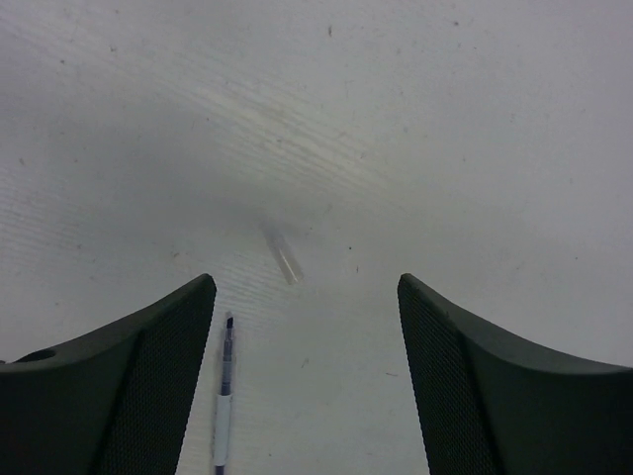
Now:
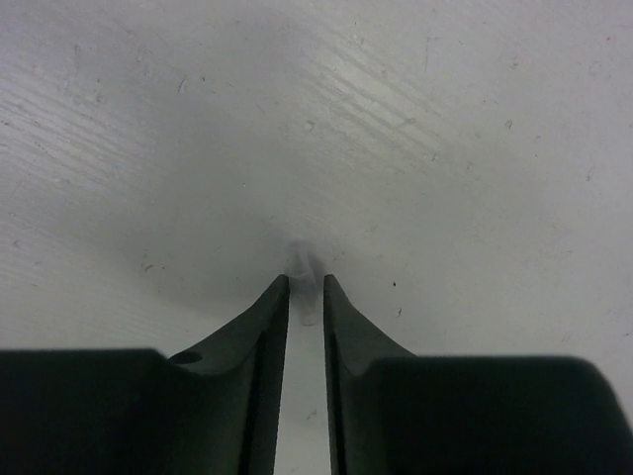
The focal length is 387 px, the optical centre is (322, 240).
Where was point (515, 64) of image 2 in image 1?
[402, 92]
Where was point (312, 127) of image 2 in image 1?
[280, 144]
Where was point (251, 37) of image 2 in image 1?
[235, 91]
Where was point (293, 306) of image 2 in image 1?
[282, 273]
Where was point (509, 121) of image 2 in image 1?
[406, 127]
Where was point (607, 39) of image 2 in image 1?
[453, 72]
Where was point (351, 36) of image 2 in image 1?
[298, 84]
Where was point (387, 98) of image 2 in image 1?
[325, 120]
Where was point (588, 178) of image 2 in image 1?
[464, 159]
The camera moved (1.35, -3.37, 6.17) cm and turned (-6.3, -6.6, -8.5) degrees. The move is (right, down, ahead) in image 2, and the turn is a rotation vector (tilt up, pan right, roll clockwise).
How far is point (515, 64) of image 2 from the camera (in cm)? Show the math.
Same point in image 1: (402, 92)
Lens distortion: small
With the camera's turn undone = (402, 92) rotated by (6.3, 6.6, 8.5) degrees = (482, 53)
Disparity in x = 482 - 515 = -33 px
Pixels from centre = 482 - 322 = 160 px
Depth = (focal length * move right - pixels from centre * move ahead) / disparity = (387 * 1.35 - 160 * 6.17) / (-33) = (522.45 - 987.2) / (-33) = -464.75 / (-33) = 14.1 cm
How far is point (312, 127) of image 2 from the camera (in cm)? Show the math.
Same point in image 1: (280, 144)
Lens distortion: small
With the camera's turn undone = (280, 144) rotated by (6.3, 6.6, 8.5) degrees = (342, 96)
Disparity in y = 96 - 127 = -31 px
Pixels from centre = 96 - 240 = -144 px
Depth = (focal length * move down - pixels from centre * move ahead) / disparity = (387 * (-3.37) - (-144) * 6.17) / (-31) = (-1304.19 - (-888.48)) / (-31) = -415.71 / (-31) = 13.4 cm
